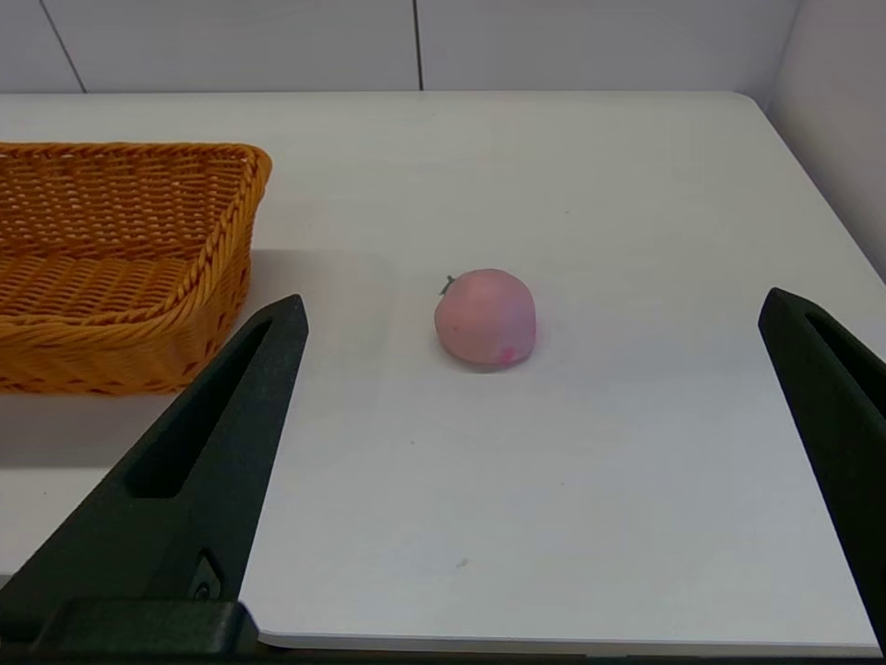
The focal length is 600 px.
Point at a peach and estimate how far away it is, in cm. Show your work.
Position in the image: (485, 318)
Edges: (434, 320), (536, 320)
Size in the image = 536 - 434 = 102 px
Physical size ~ 5.9 cm
Distance from the camera = focal length * physical size / size in the image = 600 * 5.9 / 102 = 34.7 cm
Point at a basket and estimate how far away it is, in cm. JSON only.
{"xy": [61, 258], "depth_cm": 43.1}
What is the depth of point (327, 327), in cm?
37.7
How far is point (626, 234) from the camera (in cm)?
44.6
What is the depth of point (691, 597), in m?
0.251
